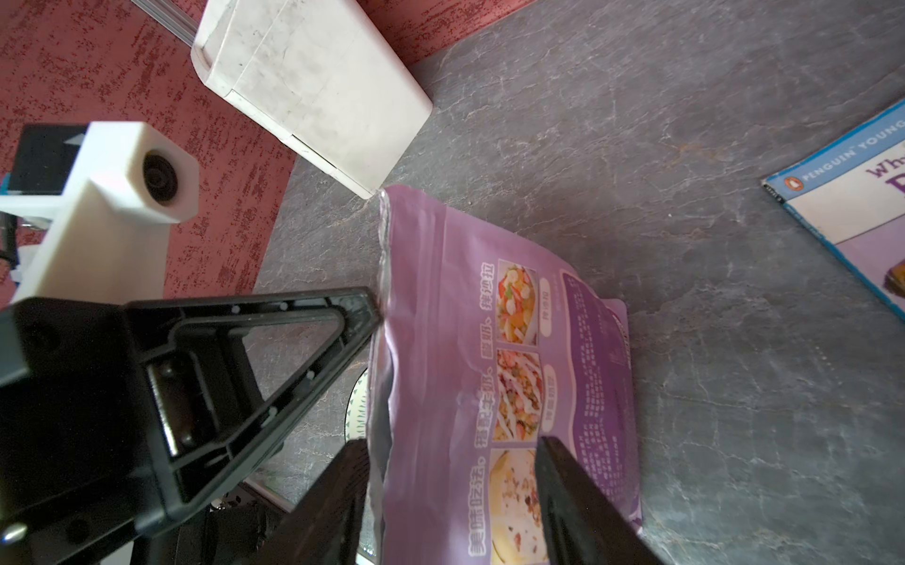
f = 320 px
- To grab the book at (809, 189), do I steer left or right?
- Right.
- How far should the fingers shift up or down, in the wrist frame, to be in line with the book at (809, 189)? I need it in metres.
- 0.036 meters up.
- So how far away from us is the book at (809, 189) in this picture? I need it in metres.
- Approx. 0.237 meters.
